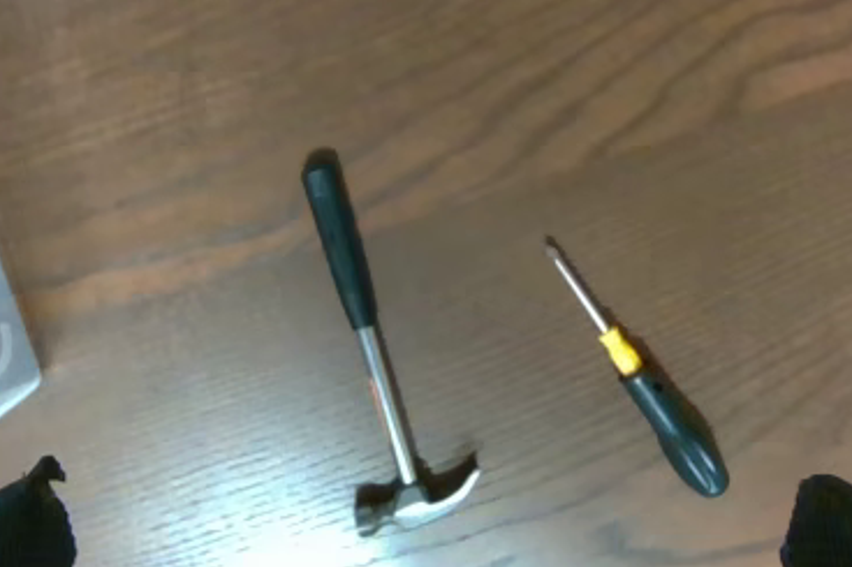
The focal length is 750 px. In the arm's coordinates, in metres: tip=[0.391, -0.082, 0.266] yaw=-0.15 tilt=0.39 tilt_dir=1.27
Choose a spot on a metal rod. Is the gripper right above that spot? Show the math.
Metal rod: at (373, 350)
Spot straight below the gripper: (389, 311)
Error right in the image ≈ -0.008 m
Error up in the image ≈ -0.018 m
Image right, in the arm's axes = (cos(yaw), sin(yaw)) = (cos(-0.15), sin(-0.15)) = (0.989, -0.149)
Image up, in the arm's axes = (-sin(yaw), cos(yaw)) = (0.149, 0.989)
Move = error right · image right + error up · image up = -0.008 · (0.989, -0.149) + (-0.018) · (0.149, 0.989) = (-0.011, -0.017) m
Goal = tip + move = (0.391, -0.082) + (-0.011, -0.017) = (0.380, -0.099) m
Distance to move = √((-0.011)² + (-0.017)²) = 0.02025 m
Lined up (within 0.02 m)? 0.02025 ≥ 0.02, so no
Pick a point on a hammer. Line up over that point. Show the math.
Hammer: at (410, 501)
Spot straight below the gripper: (389, 311)
Error right in the image ≈ 0.010 m
Error up in the image ≈ -0.094 m
Image right, in the arm's axes = (cos(yaw), sin(yaw)) = (cos(-0.15), sin(-0.15)) = (0.989, -0.149)
Image up, in the arm's axes = (-sin(yaw), cos(yaw)) = (0.149, 0.989)
Move = error right · image right + error up · image up = 0.010 · (0.989, -0.149) + (-0.094) · (0.149, 0.989) = (-0.004, -0.094) m
Goal = tip + move = (0.391, -0.082) + (-0.004, -0.094) = (0.387, -0.176) m
Distance to move = √((-0.004)² + (-0.094)²) = 0.094 m
Lined up before the move (within 0.02 m)? 0.094 ≥ 0.02, so no
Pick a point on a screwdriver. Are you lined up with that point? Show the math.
Screwdriver: at (688, 447)
Spot straight below the gripper: (389, 311)
Error right in the image ≈ 0.146 m
Error up in the image ≈ -0.066 m
Image right, in the arm's axes = (cos(yaw), sin(yaw)) = (cos(-0.15), sin(-0.15)) = (0.989, -0.149)
Image up, in the arm's axes = (-sin(yaw), cos(yaw)) = (0.149, 0.989)
Move = error right · image right + error up · image up = 0.146 · (0.989, -0.149) + (-0.066) · (0.149, 0.989) = (0.135, -0.087) m
Goal = tip + move = (0.391, -0.082) + (0.135, -0.087) = (0.526, -0.169) m
Distance to move = √(0.135² + (-0.087)²) = 0.161 m
Lined up (within 0.02 m)? 0.161 ≥ 0.02, so no
